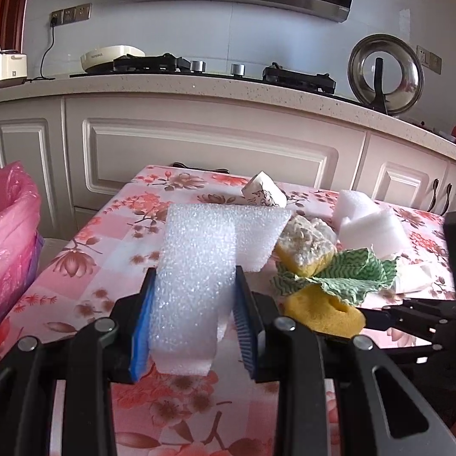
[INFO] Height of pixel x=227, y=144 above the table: 5.7 cm
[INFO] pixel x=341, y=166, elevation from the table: 5.5 cm
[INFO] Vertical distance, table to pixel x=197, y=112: 12.2 cm
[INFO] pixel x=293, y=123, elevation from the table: 12.8 cm
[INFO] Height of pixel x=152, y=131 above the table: 6.9 cm
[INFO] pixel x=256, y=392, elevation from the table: 0.0 cm
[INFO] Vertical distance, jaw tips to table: 10.3 cm
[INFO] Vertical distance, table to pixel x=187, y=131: 7.6 cm
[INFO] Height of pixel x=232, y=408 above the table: 0.0 cm
